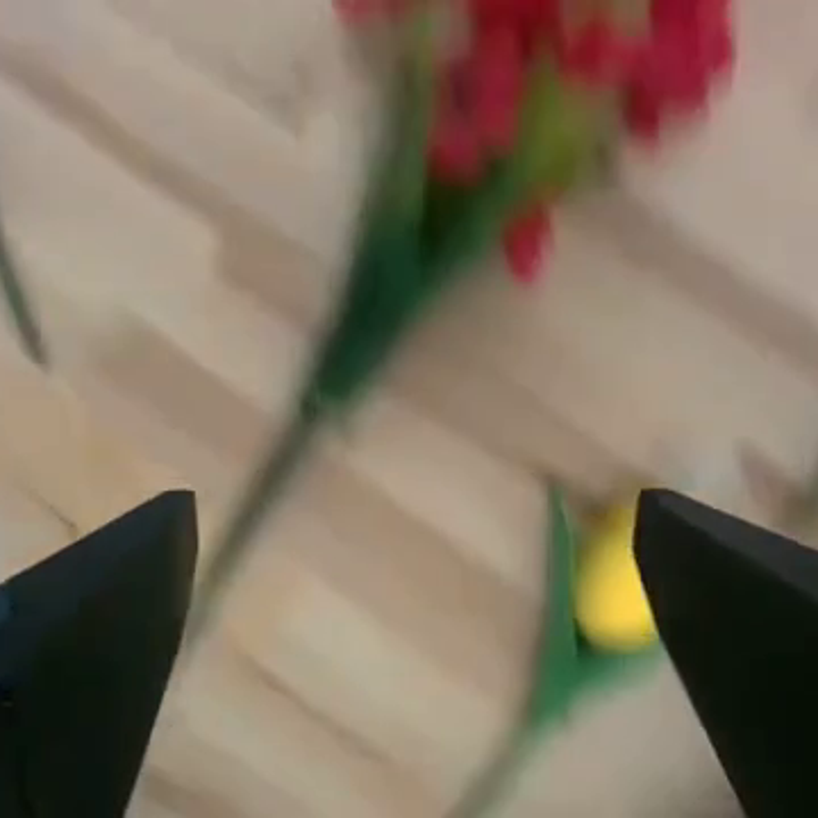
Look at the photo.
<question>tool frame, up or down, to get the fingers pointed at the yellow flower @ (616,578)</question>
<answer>Go down.</answer>
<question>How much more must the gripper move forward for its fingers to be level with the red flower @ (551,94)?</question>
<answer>11.4 cm from the fingertips.</answer>
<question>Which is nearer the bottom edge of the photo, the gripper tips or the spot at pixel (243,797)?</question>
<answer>The spot at pixel (243,797) is closer to the bottom edge than the gripper tips.</answer>
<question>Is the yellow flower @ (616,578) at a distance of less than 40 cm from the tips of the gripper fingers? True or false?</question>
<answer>True.</answer>
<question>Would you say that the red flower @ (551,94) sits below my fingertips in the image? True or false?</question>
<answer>False.</answer>
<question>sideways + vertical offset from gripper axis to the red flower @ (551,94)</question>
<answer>Move the gripper 3.8 cm to the right and 6.3 cm up.</answer>
